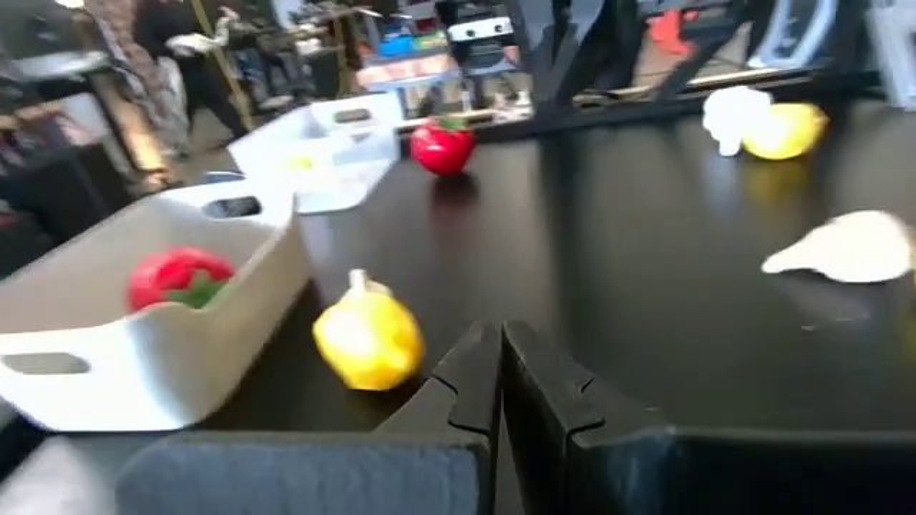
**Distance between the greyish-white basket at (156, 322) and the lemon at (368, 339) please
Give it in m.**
It's about 0.106m.

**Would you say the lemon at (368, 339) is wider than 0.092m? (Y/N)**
N

